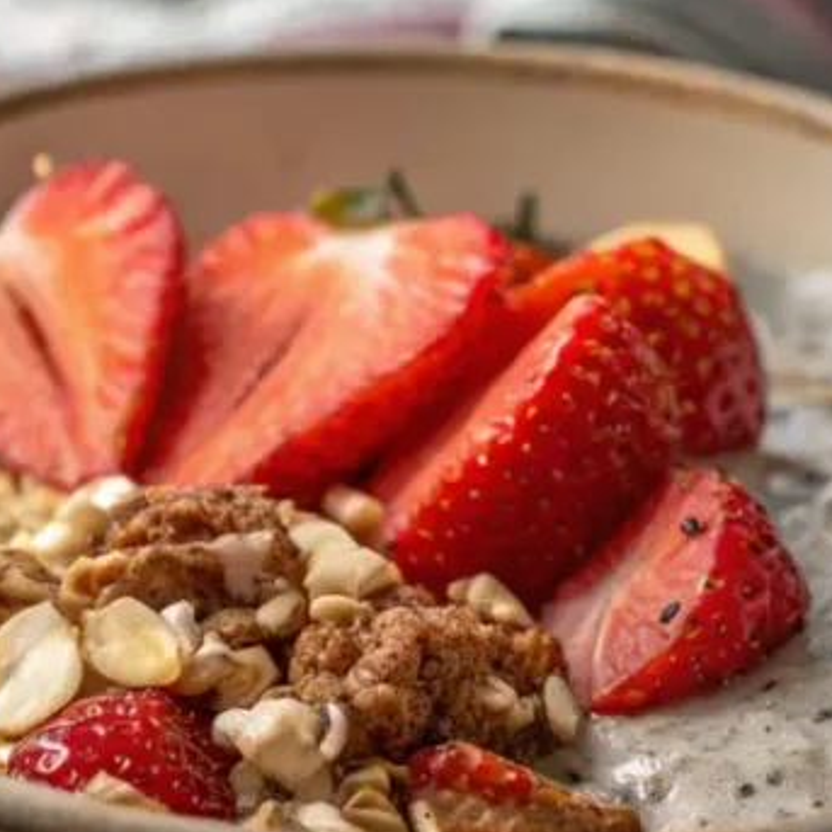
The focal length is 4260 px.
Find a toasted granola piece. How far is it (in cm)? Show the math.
Location: (432, 680)
Opposite edges: (289, 660), (542, 694)
Span in pixels = sqrt((542 - 289)^2 + (694 - 660)^2) = 255 px
True span: about 2.0 cm
Distance = focal length * true span / span in pixels = 4260 * 2.0 / 255 = 33.4 cm
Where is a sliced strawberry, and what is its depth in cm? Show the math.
Location: (321, 340)
Opposite edges: (151, 459), (483, 224)
Span in pixels = sqrt((483 - 151)^2 + (459 - 224)^2) = 407 px
True span: about 3.6 cm
Distance = focal length * true span / span in pixels = 4260 * 3.6 / 407 = 37.7 cm
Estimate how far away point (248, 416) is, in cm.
37.4
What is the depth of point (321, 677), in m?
0.338
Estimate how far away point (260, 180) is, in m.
0.417
